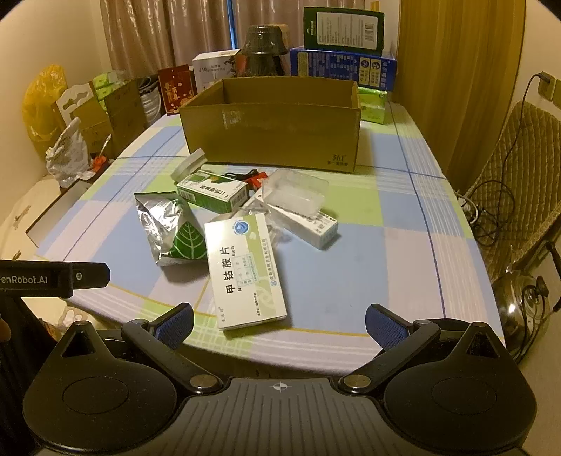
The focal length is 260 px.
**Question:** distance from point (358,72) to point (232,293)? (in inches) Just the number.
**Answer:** 24.1

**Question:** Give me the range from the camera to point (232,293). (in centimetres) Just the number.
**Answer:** 28.3

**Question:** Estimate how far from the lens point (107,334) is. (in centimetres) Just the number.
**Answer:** 7.8

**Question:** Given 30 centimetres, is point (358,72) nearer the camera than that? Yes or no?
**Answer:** No.

